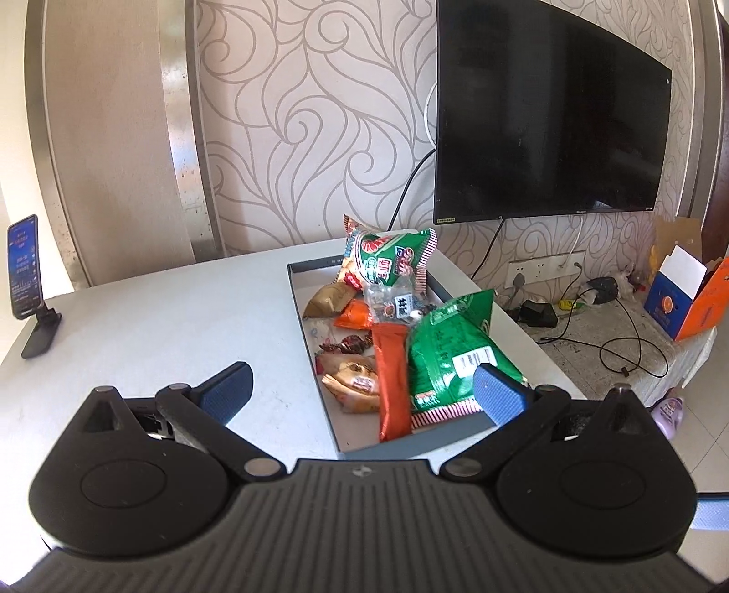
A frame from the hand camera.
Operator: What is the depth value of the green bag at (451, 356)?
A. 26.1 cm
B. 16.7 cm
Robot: A
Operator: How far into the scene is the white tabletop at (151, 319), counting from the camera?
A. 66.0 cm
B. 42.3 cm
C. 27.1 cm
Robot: B
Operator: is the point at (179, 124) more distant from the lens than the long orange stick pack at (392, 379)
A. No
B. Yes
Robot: B
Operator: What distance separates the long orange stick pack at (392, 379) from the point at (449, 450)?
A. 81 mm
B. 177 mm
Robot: A
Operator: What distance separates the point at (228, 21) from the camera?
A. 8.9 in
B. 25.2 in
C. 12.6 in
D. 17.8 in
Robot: D
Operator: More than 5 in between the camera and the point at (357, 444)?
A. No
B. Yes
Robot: B
